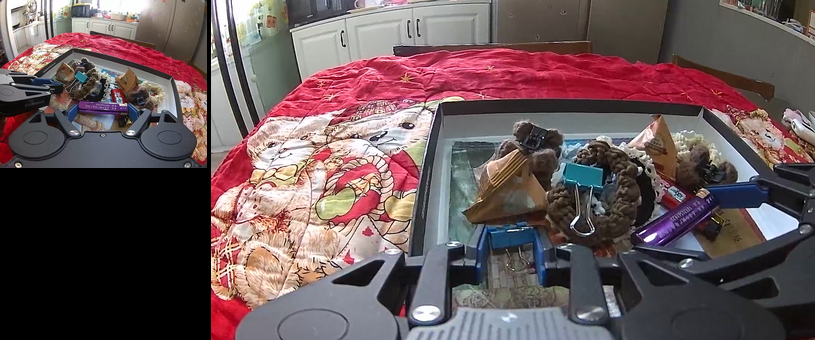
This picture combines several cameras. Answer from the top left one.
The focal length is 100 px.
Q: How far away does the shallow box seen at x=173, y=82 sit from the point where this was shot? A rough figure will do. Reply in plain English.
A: Approximately 20cm.
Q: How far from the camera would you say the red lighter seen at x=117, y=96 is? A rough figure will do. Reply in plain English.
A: That's 18cm.
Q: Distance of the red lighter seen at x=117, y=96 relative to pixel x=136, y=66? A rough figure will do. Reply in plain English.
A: I get 11cm.
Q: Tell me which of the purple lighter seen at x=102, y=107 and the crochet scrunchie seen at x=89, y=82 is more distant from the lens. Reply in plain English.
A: Farther: the crochet scrunchie
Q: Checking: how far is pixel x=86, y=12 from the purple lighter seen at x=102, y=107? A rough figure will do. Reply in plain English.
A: Just about 194cm.
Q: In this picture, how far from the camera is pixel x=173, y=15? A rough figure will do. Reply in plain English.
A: The camera is 73cm from pixel x=173, y=15.
